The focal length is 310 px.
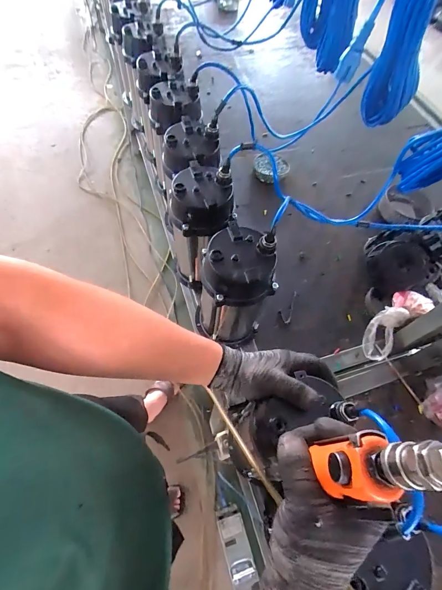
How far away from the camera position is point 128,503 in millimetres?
276

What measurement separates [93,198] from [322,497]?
1940 millimetres

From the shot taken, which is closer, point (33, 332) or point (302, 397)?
point (33, 332)

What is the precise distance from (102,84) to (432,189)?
231.2 cm

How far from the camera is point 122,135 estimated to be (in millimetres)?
2018

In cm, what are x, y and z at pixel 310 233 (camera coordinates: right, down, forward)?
(24.0, -16.6, 83.4)

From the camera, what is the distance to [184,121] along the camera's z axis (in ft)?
2.052

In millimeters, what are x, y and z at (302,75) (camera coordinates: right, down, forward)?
(323, -873, 1239)

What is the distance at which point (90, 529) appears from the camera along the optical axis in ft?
0.752

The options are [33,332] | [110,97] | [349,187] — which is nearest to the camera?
[33,332]

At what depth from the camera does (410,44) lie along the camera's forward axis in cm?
49.2

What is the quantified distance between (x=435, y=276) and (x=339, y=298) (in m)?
0.238

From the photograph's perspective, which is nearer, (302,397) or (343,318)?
(302,397)

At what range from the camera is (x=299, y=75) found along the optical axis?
125.1 centimetres

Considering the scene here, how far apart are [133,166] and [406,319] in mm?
1774

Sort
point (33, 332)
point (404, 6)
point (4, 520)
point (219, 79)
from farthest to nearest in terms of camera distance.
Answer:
1. point (219, 79)
2. point (404, 6)
3. point (33, 332)
4. point (4, 520)

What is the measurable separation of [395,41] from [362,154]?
609 millimetres

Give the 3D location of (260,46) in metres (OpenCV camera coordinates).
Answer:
(0.160, -1.003, 1.255)

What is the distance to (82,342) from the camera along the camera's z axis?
28.5 cm

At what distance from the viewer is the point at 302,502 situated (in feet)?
0.742

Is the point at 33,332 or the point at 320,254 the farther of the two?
the point at 320,254

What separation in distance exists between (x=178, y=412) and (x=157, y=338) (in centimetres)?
104.2

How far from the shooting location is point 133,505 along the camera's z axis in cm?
28.2
